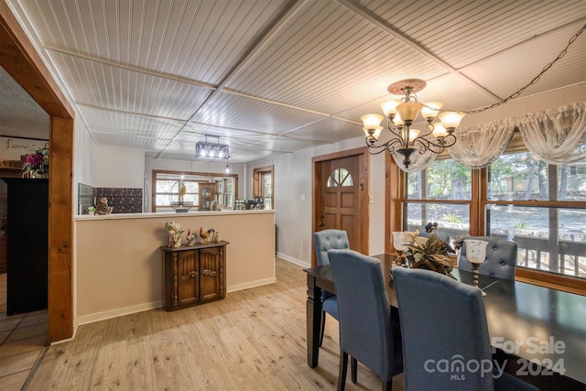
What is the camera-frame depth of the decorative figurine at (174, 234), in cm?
308.4
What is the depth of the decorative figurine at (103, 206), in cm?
319.1
